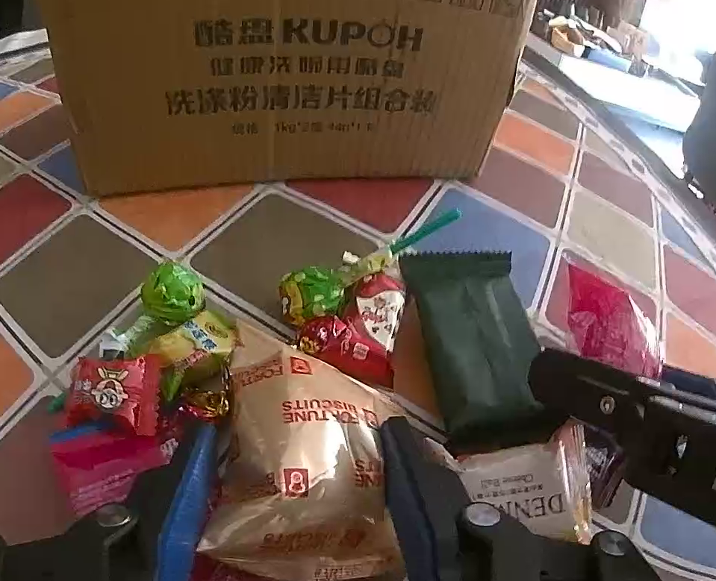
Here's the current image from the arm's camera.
(1) Estimate the camera's range to the spot at pixel (521, 535). Measure in inches.
Solution: 2.8 inches
(2) Distance of the spot at pixel (552, 281) from the lens, in inches?
Solution: 8.8 inches
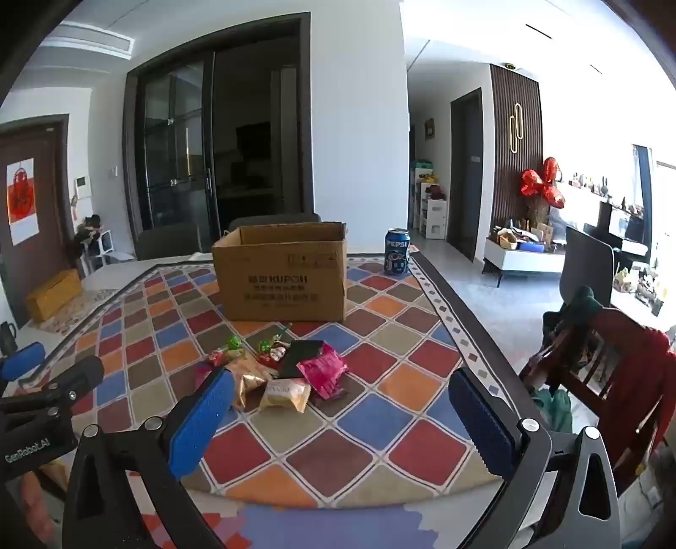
(3) Estimate the camera's range to the spot at pixel (480, 243). Measure in inches.
Solution: 101.3 inches
(4) Distance of the spot at pixel (559, 274) from the lens, in inches?
Solution: 82.7 inches
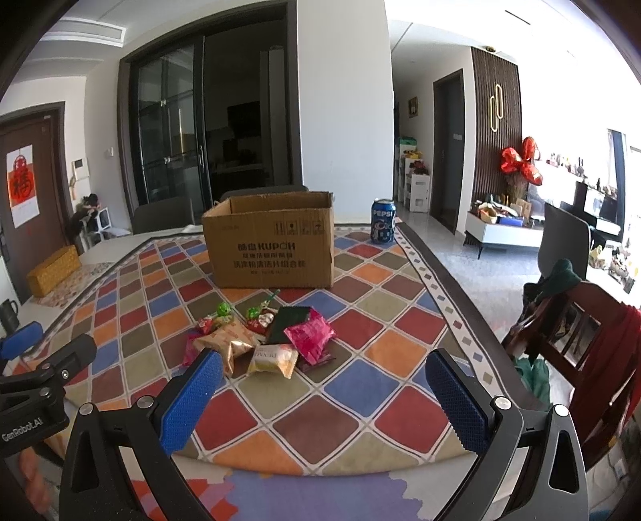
(5) Estimate the camera's range to the spot at pixel (519, 310). Measure in inches.
Solution: 55.0 inches
(6) Distance of the spot at pixel (474, 254) from the lens, in inches?
Solution: 87.3 inches
